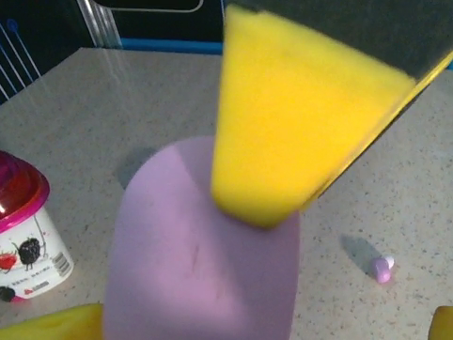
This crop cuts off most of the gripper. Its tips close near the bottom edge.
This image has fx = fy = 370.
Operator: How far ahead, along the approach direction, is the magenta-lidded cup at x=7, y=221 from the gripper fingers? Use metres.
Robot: approximately 0.137 m
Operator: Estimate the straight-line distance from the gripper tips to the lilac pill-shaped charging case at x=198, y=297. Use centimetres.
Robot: approximately 2.8 cm
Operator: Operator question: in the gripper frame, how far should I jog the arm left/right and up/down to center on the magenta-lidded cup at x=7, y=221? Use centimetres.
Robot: left 17.7 cm, down 5.4 cm
